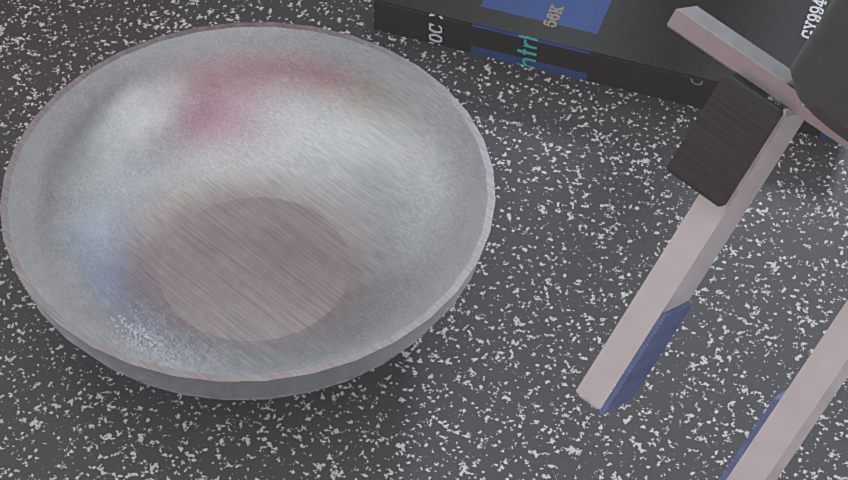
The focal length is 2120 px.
**Question:** What is the distance between the camera and the bowl seen at column 248, row 209?
**Answer:** About 89.9 cm.

**Question:** Hey, which is nearer the camera, the surface at column 325, row 210 or the surface at column 663, row 273?
**Answer:** The surface at column 663, row 273.

**Question:** Range to the surface at column 670, row 66?
**Answer:** About 94.1 cm.

**Question:** Distance of the surface at column 313, row 198 from the lens?
**Answer:** About 90.3 cm.

**Question:** What's the as-the-crow-flies distance from the bowl seen at column 248, row 209 to the surface at column 459, row 220?
**Answer:** About 9.6 cm.

**Question:** Estimate how far the surface at column 663, row 273 lies from the surface at column 313, row 198 in the physical scene.
**Answer:** About 33.2 cm.

